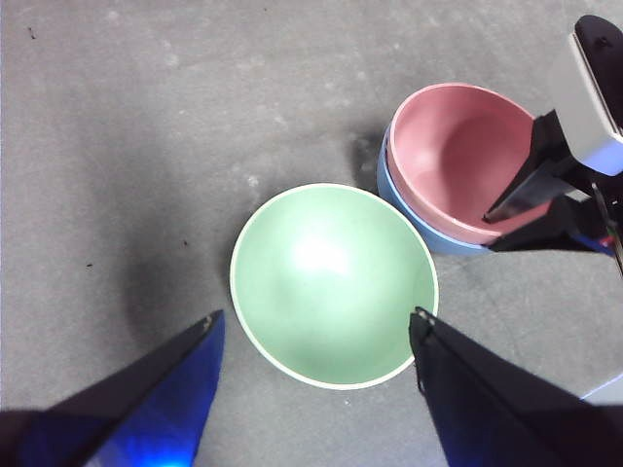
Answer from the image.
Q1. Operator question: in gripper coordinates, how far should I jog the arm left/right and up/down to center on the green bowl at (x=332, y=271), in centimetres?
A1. Go 1.1 cm to the right and 9.1 cm down.

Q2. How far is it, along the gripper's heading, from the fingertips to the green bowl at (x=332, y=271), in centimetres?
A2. Something like 22.7 cm.

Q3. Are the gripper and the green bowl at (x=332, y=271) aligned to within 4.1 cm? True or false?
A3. false

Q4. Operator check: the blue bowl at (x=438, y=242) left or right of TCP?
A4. Going by the photo, right.

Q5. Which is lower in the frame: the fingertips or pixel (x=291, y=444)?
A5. Pixel (x=291, y=444) is lower in the frame.

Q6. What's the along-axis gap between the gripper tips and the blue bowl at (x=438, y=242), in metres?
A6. Estimated 0.216 m.

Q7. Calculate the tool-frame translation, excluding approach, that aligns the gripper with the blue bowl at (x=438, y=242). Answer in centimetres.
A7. To line the gripper up with the blue bowl at (x=438, y=242) in its own frame, it should move 9.6 cm to the right and 5.9 cm down.

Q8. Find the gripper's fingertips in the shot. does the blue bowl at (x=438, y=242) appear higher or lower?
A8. The blue bowl at (x=438, y=242) is higher in the shot.

